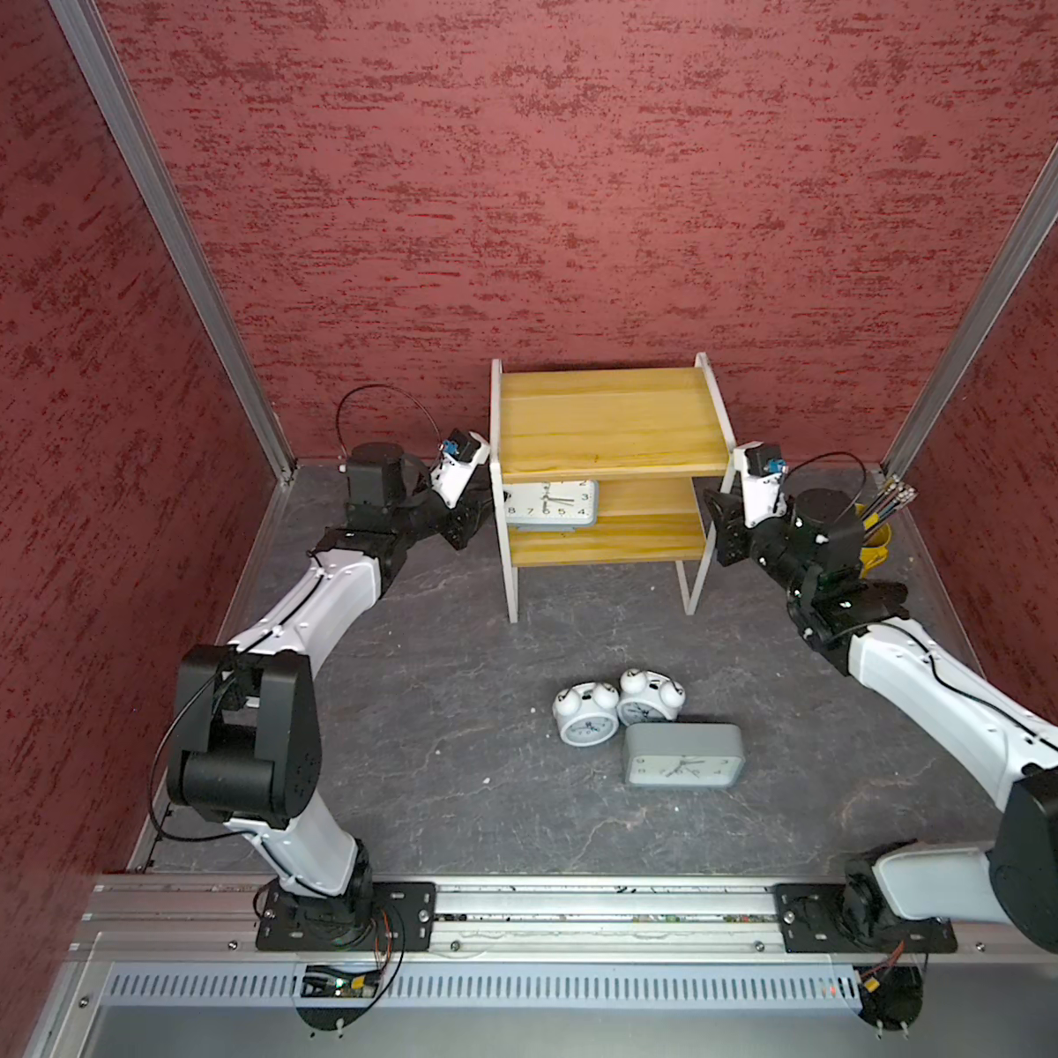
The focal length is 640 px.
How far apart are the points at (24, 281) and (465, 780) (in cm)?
76.0
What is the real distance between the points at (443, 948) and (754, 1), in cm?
113.5
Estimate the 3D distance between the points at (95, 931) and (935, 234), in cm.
141.5
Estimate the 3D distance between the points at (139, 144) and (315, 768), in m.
0.81
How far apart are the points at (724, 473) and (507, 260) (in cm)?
46.4
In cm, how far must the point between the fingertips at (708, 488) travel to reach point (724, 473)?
5.3
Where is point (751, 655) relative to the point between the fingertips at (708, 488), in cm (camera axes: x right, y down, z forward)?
10.3, 24.8, 16.0
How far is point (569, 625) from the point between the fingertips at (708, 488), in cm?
33.5
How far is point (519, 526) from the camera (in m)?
0.92
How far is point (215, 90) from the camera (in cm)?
78.2
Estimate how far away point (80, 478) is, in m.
0.74
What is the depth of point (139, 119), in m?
0.80
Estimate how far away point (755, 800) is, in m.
0.85
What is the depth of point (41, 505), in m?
0.69
